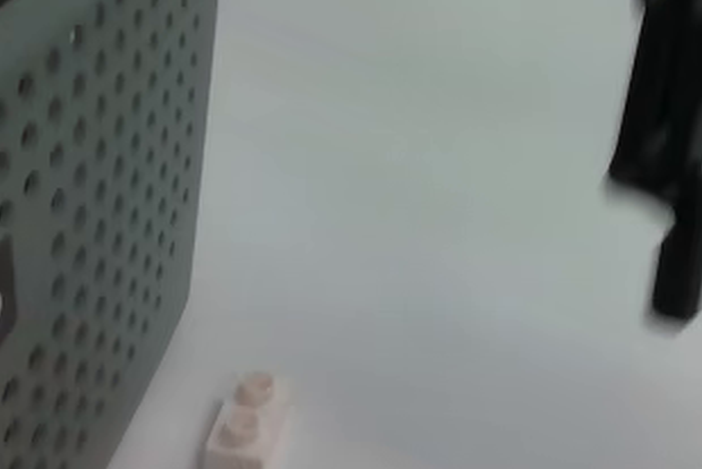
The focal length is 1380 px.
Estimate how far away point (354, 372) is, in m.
0.39
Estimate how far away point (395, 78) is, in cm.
53.5
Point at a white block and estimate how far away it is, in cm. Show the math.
Location: (243, 445)
Edges: (218, 418), (279, 442)
Size in pixels = √((279 - 218)² + (442 - 418)²) = 66 px
Physical size ≈ 1.7 cm
Distance = focal length · physical size / size in pixels = 1380 · 1.7 / 66 = 35.5 cm
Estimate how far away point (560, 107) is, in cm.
53.0
